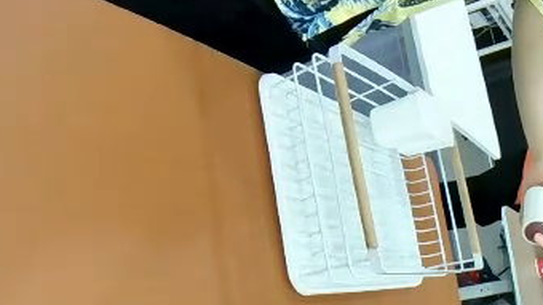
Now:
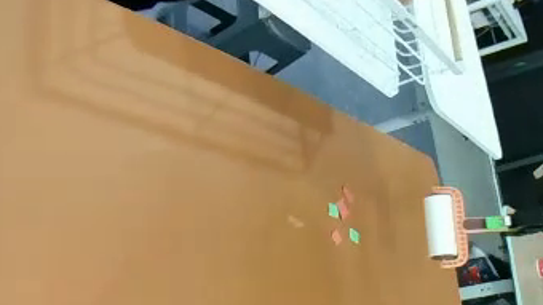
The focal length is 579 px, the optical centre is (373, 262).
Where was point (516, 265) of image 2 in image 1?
[516, 266]
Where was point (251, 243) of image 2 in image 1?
[250, 244]
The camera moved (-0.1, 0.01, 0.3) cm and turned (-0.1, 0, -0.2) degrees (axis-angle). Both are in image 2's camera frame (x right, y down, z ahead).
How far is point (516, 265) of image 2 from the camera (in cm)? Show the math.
Same point in image 1: (516, 266)
Lens distortion: small
Corrected for the turn = (516, 266) rotated by (0.1, 0, 0.2) degrees = (516, 265)
Parallax in x = 516 - 516 = 0 px, too small to triangulate
Estimated depth ~ 214.2 cm
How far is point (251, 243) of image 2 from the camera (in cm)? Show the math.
Same point in image 1: (250, 244)
Lens distortion: small
Corrected for the turn = (250, 244) rotated by (0.1, 0, 0.2) degrees = (250, 243)
Parallax in x = 250 - 251 = -1 px, too small to triangulate
Estimated depth ~ 68.3 cm
